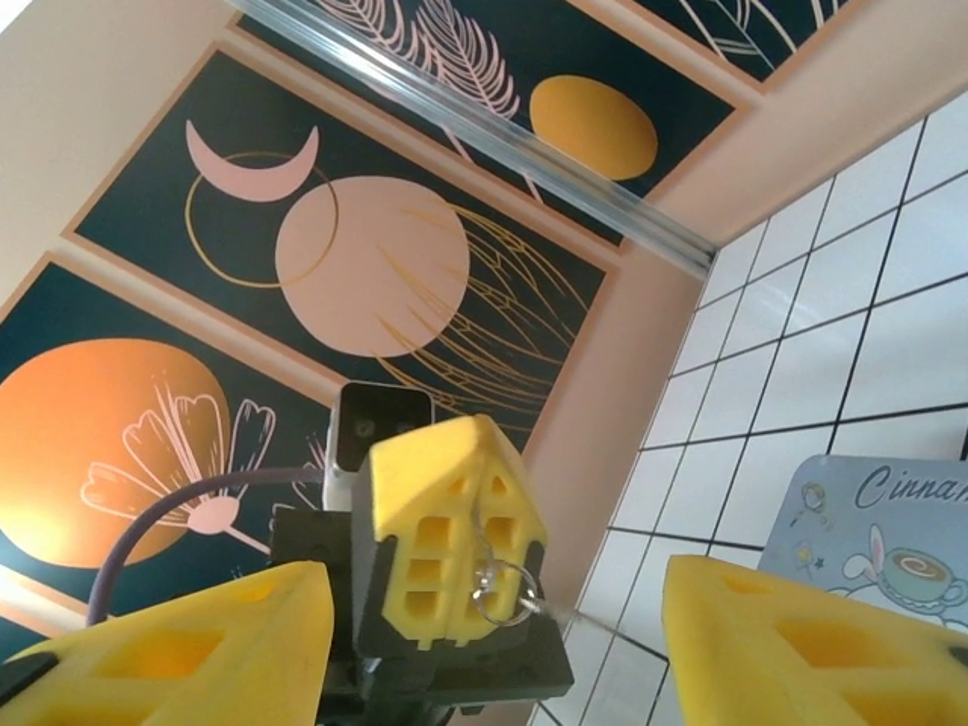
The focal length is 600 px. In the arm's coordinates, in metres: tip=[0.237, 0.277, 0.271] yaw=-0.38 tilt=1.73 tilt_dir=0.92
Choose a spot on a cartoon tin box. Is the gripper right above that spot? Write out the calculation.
Cartoon tin box: pixel (868, 530)
Where the gripper would land: right of the image
Error right in the image ≈ 0.029 m (measured in the arm's xy plane; from this camera angle, the point appears left of the landing spot)
Error up in the image ≈ 0.165 m
Image right, in the arm's axes = (cos(yaw), sin(yaw)) = (cos(-0.38), sin(-0.38)) = (0.929, -0.371)
Image up, in the arm's axes = (-sin(yaw), cos(yaw)) = (0.371, 0.929)
Move = error right × image right + error up × image up = 0.029 × (0.929, -0.371) + 0.165 × (0.371, 0.929) = (0.088, 0.143) m
New position = tip + move = (0.237, 0.277) + (0.088, 0.143) = (0.325, 0.420) m
Length of the move = √(0.088² + 0.143²) = 0.168 m
Lined up (within 0.02 m)? 0.168 ≥ 0.02, so no
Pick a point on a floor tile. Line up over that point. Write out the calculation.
Floor tile: pixel (775, 454)
Where the gripper would land: right of the image
Error right in the image ≈ 0.033 m (measured in the arm's xy plane; from this camera angle, the point appears left of the landing spot)
Error up in the image ≈ 0.377 m
Image right, in the arm's axes = (cos(yaw), sin(yaw)) = (cos(-0.38), sin(-0.38)) = (0.929, -0.371)
Image up, in the arm's axes = (-sin(yaw), cos(yaw)) = (0.371, 0.929)
Move = error right × image right + error up × image up = 0.033 × (0.929, -0.371) + 0.377 × (0.371, 0.929) = (0.171, 0.338) m
New position = tip + move = (0.237, 0.277) + (0.171, 0.338) = (0.408, 0.615) m
Length of the move = √(0.171² + 0.338²) = 0.379 m
Lined up already (within 0.02 m)? 0.379 ≥ 0.02, so no
